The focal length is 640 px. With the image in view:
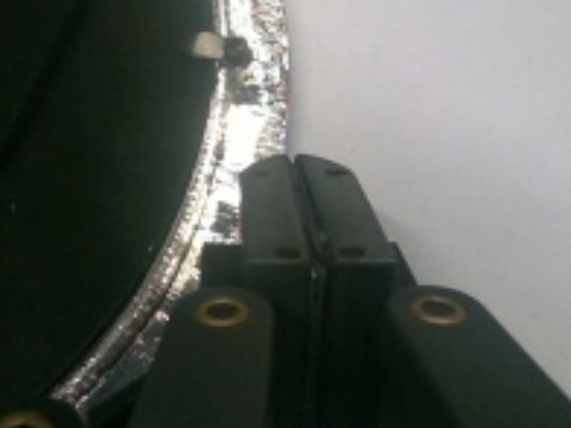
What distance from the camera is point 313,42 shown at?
0.450ft

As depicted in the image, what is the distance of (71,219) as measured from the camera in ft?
0.310

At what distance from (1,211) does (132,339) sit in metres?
0.030

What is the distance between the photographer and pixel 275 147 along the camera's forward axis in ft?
0.332

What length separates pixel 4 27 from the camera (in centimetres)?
11.5

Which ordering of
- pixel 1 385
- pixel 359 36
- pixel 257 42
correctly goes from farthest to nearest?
pixel 359 36
pixel 257 42
pixel 1 385

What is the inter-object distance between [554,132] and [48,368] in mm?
104

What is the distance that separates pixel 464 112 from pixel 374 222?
0.059m

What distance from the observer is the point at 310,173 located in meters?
0.095

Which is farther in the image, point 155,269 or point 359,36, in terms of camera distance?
point 359,36

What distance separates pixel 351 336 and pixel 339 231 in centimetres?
1.3

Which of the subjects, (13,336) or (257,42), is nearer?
(13,336)

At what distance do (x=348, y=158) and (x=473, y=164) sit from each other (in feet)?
0.080

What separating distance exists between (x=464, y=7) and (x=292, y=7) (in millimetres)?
39

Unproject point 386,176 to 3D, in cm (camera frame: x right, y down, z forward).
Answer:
(1.9, -0.7, 12.4)

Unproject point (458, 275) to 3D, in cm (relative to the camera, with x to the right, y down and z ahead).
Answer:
(3.0, 1.1, 11.6)

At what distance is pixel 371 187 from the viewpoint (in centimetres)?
12.2

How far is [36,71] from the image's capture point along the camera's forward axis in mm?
108

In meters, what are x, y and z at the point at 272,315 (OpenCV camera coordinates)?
(-0.002, 0.011, 0.068)

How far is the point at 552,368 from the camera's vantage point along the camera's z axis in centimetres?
11.0

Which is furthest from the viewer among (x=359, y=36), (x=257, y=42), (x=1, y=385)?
(x=359, y=36)

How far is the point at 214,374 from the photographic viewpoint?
6.0cm

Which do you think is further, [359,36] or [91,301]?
[359,36]
